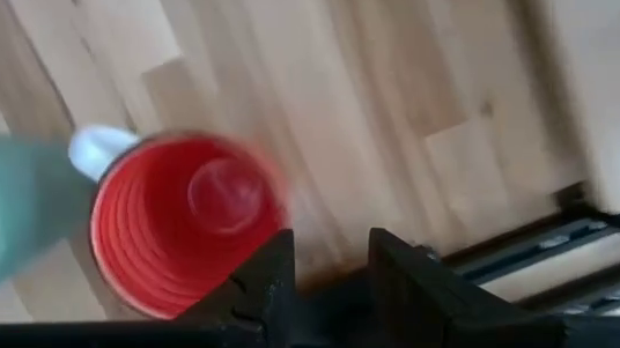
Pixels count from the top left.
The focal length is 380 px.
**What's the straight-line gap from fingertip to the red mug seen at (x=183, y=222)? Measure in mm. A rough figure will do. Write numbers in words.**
One hundred fifty-five millimetres

